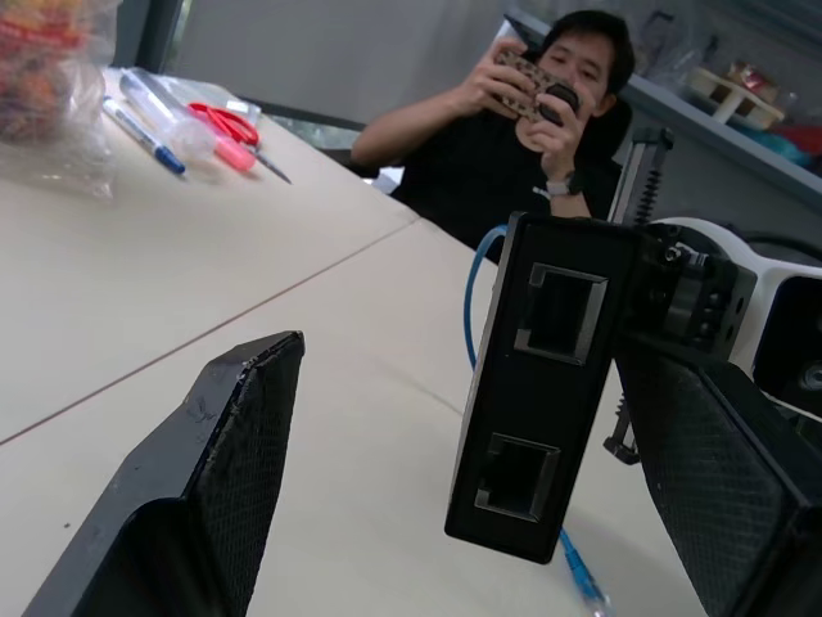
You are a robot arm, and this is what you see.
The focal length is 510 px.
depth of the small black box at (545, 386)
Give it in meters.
It's about 0.091 meters away.
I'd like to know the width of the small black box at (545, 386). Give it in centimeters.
Roughly 2.2 centimeters.
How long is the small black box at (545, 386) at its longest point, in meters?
Best guess, 0.063 meters.
